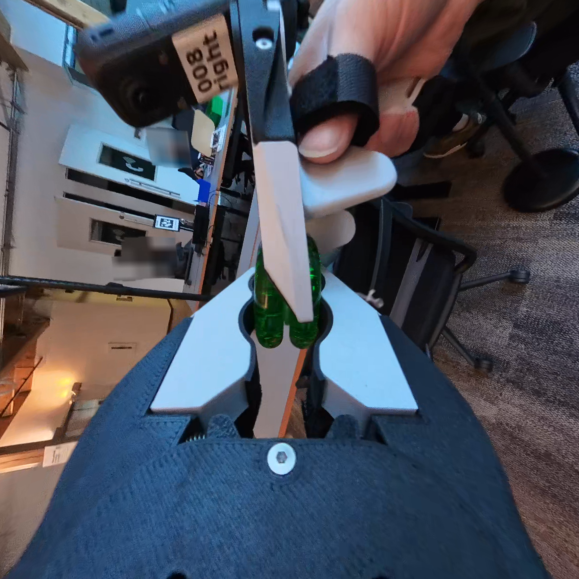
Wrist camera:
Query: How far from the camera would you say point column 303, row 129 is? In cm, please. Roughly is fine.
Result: 10
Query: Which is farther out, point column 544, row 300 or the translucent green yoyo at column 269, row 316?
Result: point column 544, row 300
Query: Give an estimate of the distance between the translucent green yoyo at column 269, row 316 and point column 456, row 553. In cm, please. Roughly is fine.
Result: 8
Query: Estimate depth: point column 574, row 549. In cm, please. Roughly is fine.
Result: 80
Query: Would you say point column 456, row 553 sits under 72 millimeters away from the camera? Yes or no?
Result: yes
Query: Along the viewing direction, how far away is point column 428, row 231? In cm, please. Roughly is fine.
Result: 72
